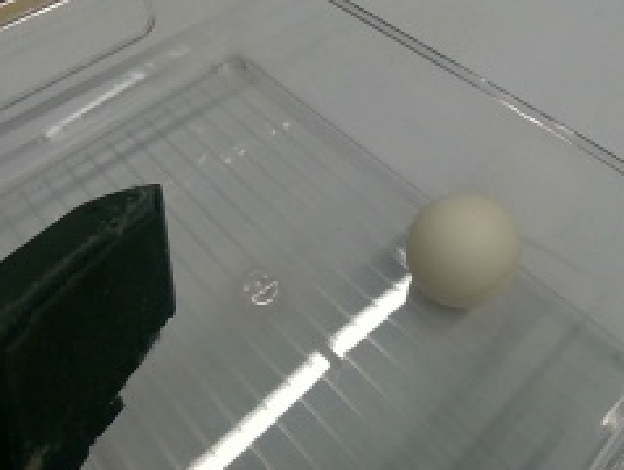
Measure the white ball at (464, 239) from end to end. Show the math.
Real span: about 3.9 cm
Edge pixels: (464, 195), (464, 305)
Apparent span = 305 - 195 = 110 px
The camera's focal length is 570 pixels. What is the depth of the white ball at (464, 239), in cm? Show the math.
Depth = focal length * real span / apparent span = 570 * 3.9 / 110 = 20.2 cm
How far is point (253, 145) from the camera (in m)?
0.276
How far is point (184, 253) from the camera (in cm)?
23.9
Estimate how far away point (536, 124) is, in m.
0.282
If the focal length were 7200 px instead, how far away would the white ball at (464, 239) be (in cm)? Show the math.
Depth = focal length * real span / apparent span = 7200 * 3.9 / 110 = 255.3 cm
